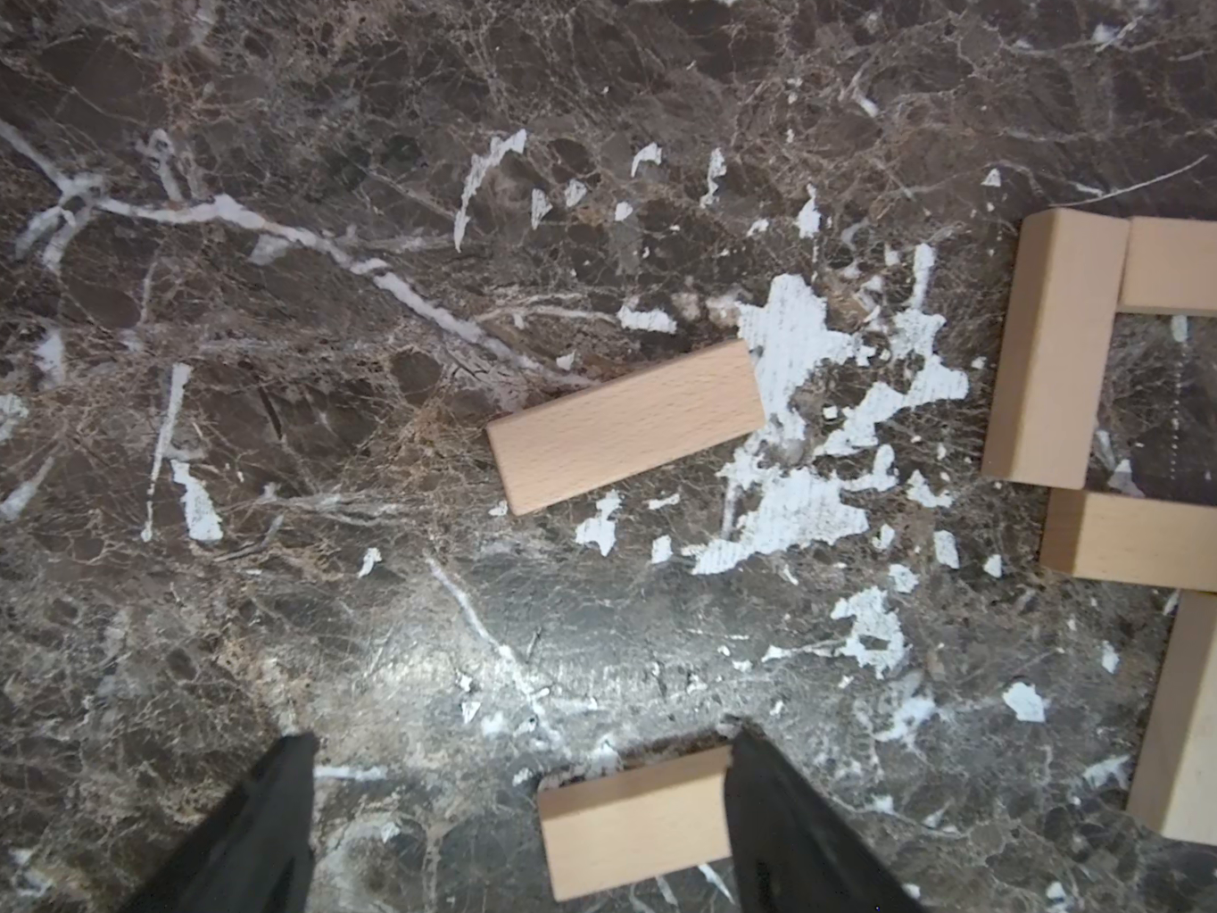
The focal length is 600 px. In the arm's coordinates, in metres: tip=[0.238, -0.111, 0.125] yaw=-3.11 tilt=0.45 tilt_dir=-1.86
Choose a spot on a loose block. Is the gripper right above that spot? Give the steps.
Loose block: at (636, 834)
Going straight down, the gripper lands at: (473, 572)
Gap right in the image ≈ 0.055 m
Gap up in the image ≈ -0.085 m
Image right, in the arm's axes = (cos(yaw), sin(yaw)) = (cos(-3.11), sin(-3.11)) = (-1.000, -0.032)
Image up, in the arm's axes = (-sin(yaw), cos(yaw)) = (0.032, -1.000)
Move = gap right × image right + gap up × image up = 0.055 × (-1.000, -0.032) + (-0.085) × (0.032, -1.000) = (-0.058, 0.083) m
Goal = tip + move = (0.238, -0.111) + (-0.058, 0.083) = (0.180, -0.028) m
Length of the move = √((-0.058)² + 0.083²) = 0.101 m
Lined up (within 0.02 m)? 0.101 ≥ 0.02, so no
